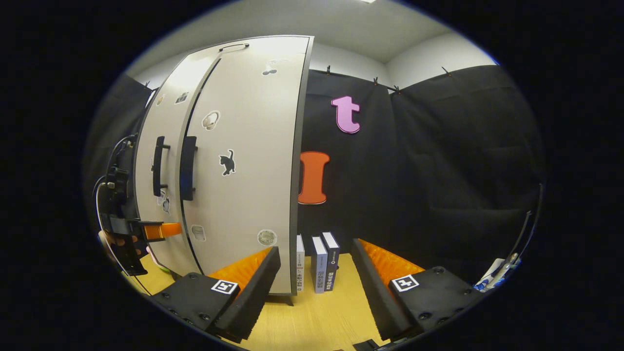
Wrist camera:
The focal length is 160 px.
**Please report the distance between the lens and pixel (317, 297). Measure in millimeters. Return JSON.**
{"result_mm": 455}

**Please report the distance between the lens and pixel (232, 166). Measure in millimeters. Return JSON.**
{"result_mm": 310}

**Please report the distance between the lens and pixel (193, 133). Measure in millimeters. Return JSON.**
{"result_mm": 282}

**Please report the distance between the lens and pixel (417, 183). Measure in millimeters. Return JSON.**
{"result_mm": 778}

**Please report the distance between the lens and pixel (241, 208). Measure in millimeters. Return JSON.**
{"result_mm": 317}

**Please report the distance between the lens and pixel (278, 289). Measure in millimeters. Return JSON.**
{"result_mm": 351}

